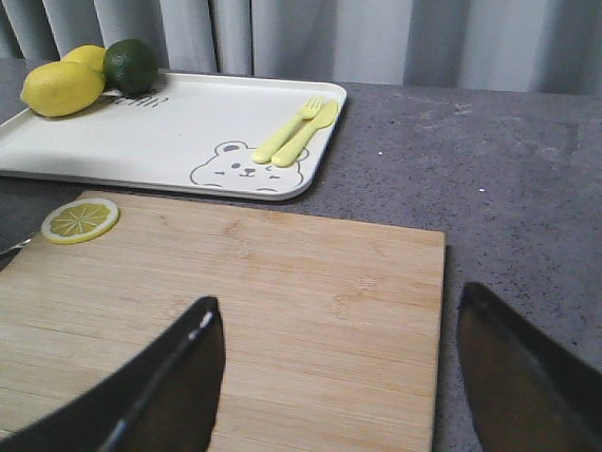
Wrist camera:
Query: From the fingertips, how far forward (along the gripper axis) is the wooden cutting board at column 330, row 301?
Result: ~20.9 centimeters
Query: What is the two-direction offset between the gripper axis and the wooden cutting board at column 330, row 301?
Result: left by 0.8 centimeters; down by 12.9 centimeters
